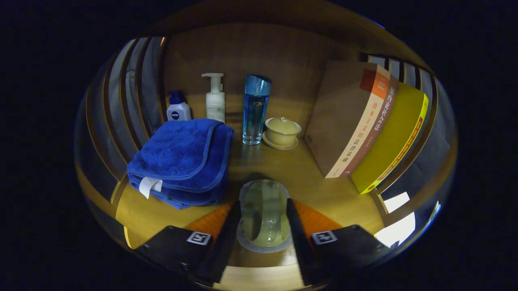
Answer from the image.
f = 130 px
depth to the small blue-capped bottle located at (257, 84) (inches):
8.9
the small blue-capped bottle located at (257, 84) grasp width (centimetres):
4.8
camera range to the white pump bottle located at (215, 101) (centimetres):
27.2
